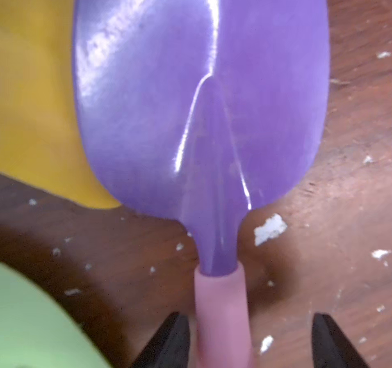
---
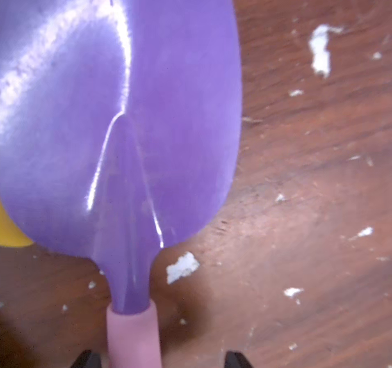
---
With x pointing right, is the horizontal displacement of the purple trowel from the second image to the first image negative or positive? positive
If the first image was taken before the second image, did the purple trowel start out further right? yes
